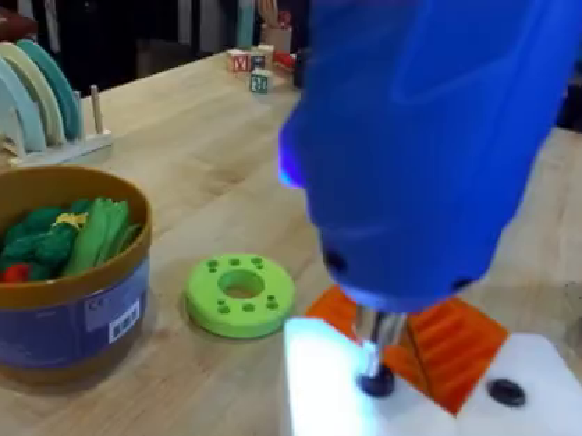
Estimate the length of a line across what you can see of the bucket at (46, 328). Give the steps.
Real span ≈ 15.5 cm
Opposite edges: (34, 169), (34, 382)
Span in pixels = 382 - 169 = 213 px
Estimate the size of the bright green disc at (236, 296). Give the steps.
Real span ≈ 8.5 cm
Opposite edges: (185, 296), (293, 296)
Span in pixels = 293 - 185 = 108 px
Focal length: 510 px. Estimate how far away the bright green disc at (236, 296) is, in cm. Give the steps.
Distance = focal length × real span / span in pixels = 510 × 8.5 / 108 = 40.1 cm
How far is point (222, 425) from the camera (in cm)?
32.8
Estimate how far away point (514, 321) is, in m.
0.442
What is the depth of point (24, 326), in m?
0.288
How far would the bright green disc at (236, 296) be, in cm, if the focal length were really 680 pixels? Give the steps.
Distance = focal length × real span / span in pixels = 680 × 8.5 / 108 = 53.5 cm
